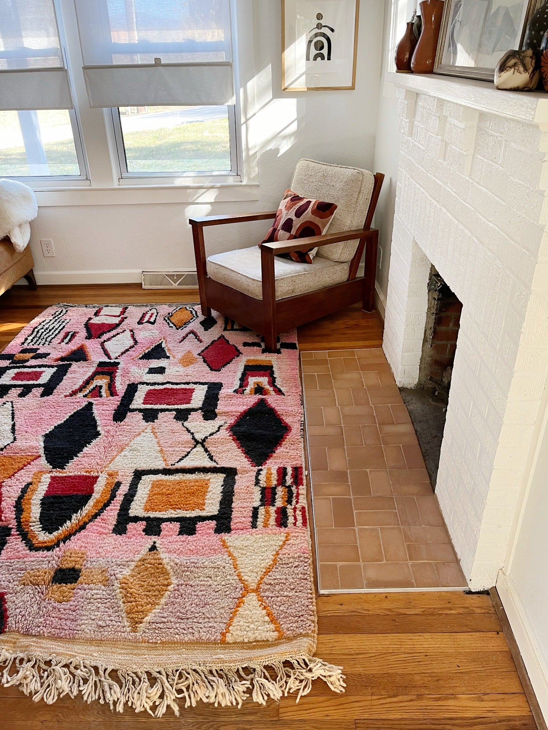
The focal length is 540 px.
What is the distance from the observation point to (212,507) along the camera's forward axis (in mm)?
1951

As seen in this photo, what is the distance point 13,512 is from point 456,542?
1.54 metres

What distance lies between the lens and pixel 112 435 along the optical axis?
2336 millimetres

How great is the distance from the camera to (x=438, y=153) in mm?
1906

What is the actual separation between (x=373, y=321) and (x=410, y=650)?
2.10 meters

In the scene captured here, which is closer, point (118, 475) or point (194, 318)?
point (118, 475)

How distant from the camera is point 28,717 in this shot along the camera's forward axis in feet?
4.48

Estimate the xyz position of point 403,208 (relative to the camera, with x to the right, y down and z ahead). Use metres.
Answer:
(0.61, -0.74, 2.54)

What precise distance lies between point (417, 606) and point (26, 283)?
3464 mm

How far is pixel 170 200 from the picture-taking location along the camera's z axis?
3663mm

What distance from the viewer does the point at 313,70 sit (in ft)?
10.9

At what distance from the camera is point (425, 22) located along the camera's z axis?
6.36ft

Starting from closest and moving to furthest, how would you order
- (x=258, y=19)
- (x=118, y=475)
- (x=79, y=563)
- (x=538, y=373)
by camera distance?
(x=538, y=373)
(x=79, y=563)
(x=118, y=475)
(x=258, y=19)

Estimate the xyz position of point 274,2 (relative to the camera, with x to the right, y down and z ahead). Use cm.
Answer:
(1, -211, 316)

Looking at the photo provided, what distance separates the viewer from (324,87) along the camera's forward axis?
11.1 ft

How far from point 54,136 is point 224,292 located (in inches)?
66.5

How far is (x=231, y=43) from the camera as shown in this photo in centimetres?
328

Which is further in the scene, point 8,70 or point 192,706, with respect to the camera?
point 8,70

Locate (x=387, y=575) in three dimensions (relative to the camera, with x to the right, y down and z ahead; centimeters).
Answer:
(35, 66, 169)

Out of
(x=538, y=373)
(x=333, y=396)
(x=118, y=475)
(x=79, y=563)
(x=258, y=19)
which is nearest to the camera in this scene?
(x=538, y=373)

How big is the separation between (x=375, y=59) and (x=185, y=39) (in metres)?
1.15

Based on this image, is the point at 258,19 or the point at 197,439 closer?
the point at 197,439

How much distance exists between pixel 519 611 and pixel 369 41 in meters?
3.18
